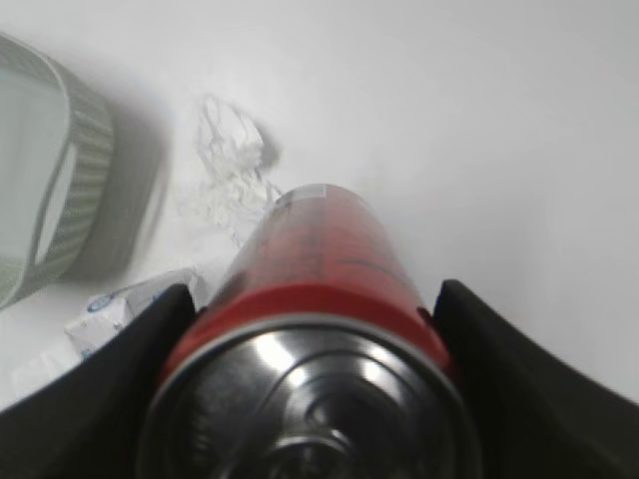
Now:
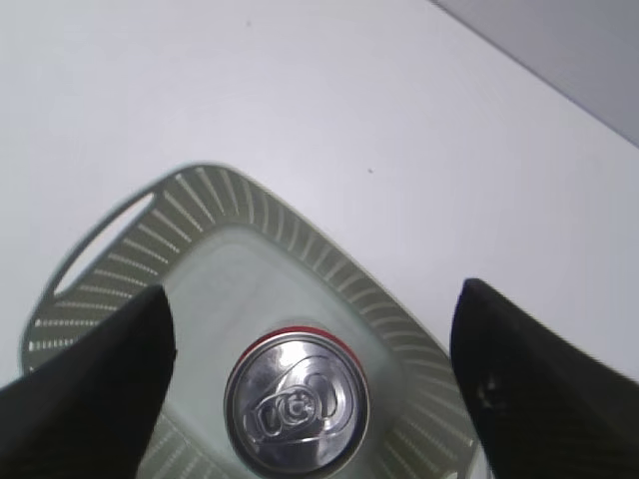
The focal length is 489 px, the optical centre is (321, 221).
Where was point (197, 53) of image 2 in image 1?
out of view
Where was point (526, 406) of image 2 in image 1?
on the gripper
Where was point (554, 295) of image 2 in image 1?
out of view
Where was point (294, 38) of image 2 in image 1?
out of view
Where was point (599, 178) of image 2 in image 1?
out of view
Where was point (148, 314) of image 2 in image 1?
on the gripper
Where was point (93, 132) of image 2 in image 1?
out of view
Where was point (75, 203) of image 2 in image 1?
out of view
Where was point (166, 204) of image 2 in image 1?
out of view
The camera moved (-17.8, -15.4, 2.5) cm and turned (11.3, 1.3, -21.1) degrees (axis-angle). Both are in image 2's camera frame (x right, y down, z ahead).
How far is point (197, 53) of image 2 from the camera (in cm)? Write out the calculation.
In image 1: out of view, so can't triangulate
Estimated depth ≈ 36.2 cm
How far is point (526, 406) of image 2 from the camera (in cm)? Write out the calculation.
In image 1: it moves with the camera, so can't triangulate
Estimated depth ≈ 8.6 cm
